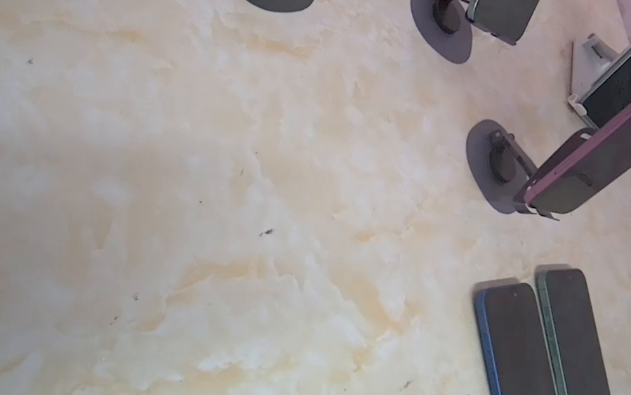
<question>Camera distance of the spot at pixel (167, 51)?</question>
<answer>27.9 cm</answer>
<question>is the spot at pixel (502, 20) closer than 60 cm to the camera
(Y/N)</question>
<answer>Y</answer>
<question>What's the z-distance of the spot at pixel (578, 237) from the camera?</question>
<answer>47.4 cm</answer>
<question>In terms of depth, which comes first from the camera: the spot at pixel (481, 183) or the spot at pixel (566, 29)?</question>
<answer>The spot at pixel (481, 183)</answer>
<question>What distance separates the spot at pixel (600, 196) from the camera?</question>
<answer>52.6 cm</answer>
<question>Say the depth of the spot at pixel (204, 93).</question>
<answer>28.5 cm</answer>
